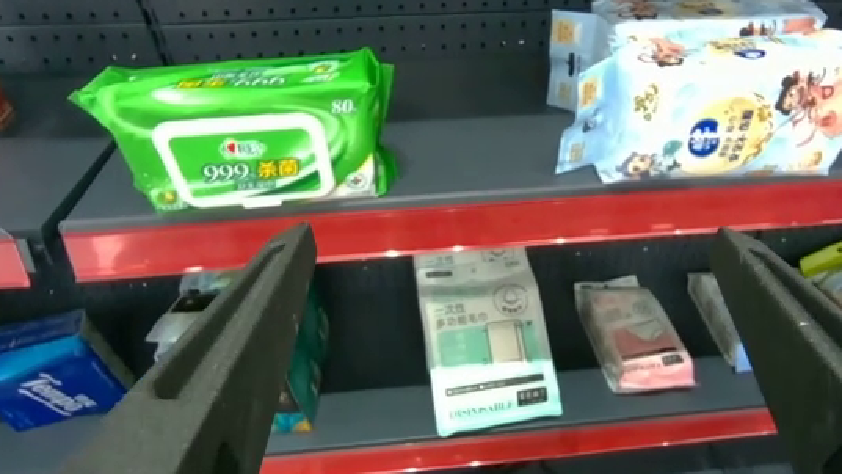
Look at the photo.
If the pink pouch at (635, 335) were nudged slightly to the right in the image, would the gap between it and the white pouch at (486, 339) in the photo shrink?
no
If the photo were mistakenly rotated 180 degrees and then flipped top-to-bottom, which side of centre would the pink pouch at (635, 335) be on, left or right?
left
